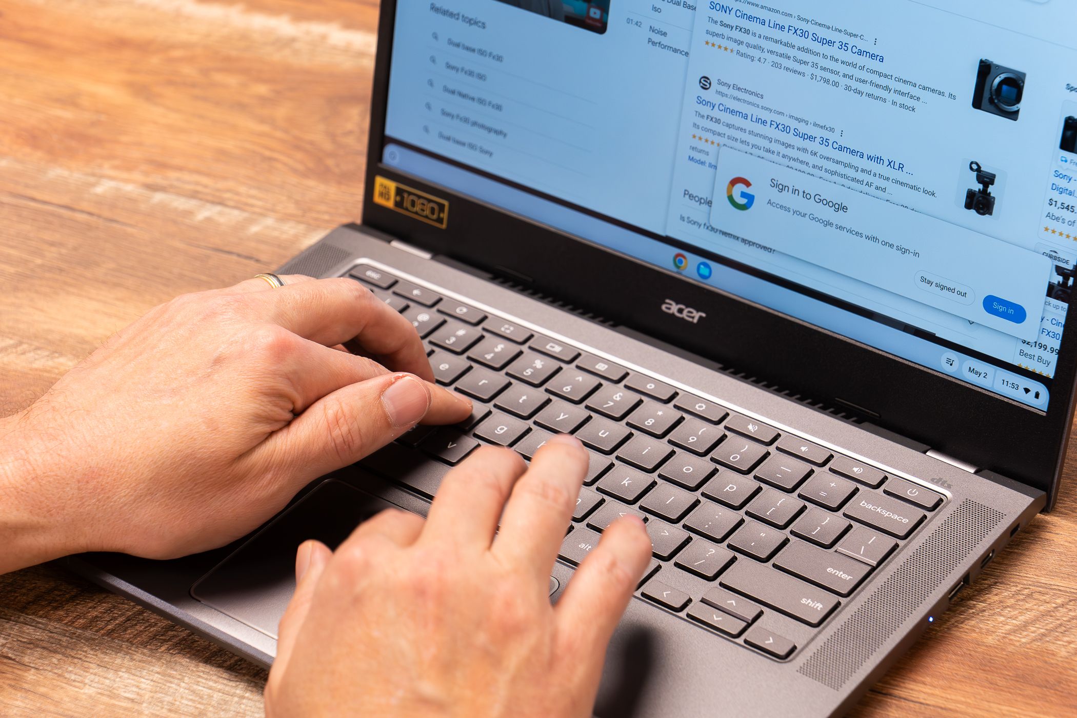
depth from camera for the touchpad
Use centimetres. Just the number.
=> 56.0
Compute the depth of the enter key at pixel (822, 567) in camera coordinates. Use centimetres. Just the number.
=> 54.5
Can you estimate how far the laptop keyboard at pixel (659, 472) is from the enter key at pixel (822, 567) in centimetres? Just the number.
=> 6.8
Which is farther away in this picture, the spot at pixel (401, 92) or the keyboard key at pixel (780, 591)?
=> spot at pixel (401, 92)
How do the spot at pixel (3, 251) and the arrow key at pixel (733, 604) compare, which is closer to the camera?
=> arrow key at pixel (733, 604)
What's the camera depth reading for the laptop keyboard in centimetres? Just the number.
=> 58.3
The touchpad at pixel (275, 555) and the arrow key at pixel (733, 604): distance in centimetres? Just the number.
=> 15.1
